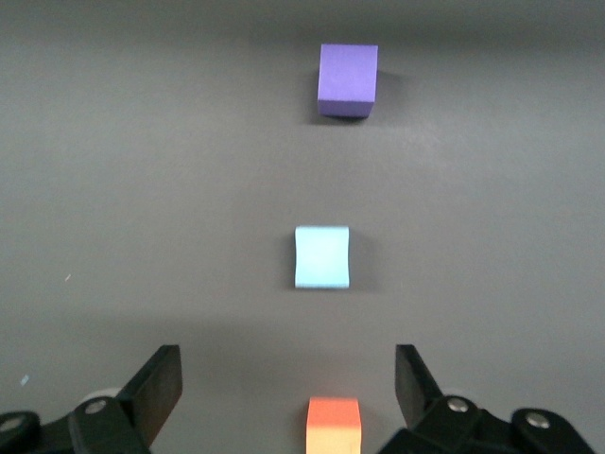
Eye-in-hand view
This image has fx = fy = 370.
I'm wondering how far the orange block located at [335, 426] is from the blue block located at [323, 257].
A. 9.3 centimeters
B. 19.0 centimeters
B

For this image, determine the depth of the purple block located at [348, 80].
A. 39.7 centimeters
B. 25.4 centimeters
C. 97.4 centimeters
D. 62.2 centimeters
A

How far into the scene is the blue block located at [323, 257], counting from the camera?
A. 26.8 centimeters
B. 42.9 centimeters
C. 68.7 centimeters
B

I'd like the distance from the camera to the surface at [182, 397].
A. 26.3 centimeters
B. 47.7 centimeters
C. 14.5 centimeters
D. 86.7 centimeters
B

